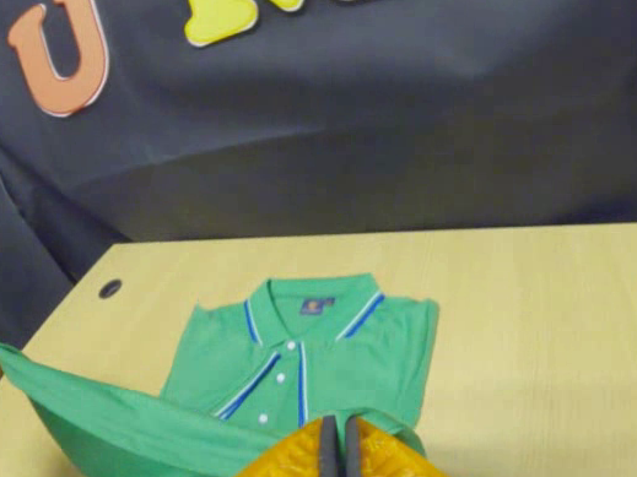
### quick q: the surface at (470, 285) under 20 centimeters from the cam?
No

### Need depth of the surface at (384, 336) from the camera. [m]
0.394 meters

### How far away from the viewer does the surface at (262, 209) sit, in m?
0.597 meters

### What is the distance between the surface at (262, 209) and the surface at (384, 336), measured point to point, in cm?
30.5 centimeters

